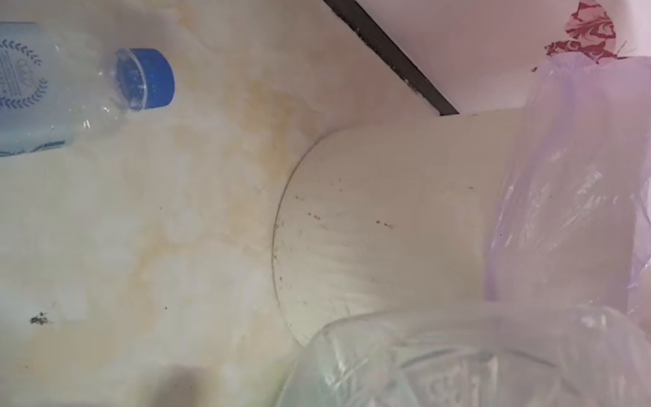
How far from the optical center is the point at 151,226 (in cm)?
40.0

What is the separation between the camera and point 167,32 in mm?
404

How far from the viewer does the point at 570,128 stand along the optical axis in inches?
10.73

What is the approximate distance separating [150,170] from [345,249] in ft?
0.446

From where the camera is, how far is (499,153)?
0.332 m

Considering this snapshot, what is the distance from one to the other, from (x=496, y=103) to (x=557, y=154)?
442 mm

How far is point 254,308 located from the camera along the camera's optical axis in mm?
460

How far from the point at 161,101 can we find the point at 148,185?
63 mm

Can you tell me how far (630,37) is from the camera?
1.591ft

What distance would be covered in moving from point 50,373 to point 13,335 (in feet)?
0.098

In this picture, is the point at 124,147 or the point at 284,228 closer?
the point at 124,147

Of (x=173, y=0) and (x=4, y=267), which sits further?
(x=173, y=0)

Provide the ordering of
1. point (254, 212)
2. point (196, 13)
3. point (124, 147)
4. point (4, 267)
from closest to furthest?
point (4, 267)
point (124, 147)
point (196, 13)
point (254, 212)

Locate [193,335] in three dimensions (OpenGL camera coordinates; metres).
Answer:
(-0.088, -0.090, -0.422)

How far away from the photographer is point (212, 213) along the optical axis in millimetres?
431

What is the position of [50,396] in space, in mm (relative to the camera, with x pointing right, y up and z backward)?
(-151, -106, -361)

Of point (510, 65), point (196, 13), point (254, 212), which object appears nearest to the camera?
point (196, 13)

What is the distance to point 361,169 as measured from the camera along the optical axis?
0.426m

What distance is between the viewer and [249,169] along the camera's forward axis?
1.489 feet

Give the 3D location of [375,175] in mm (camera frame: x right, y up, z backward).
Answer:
(41, 20, -408)

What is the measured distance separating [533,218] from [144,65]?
23.7 cm

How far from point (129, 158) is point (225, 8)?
0.128m
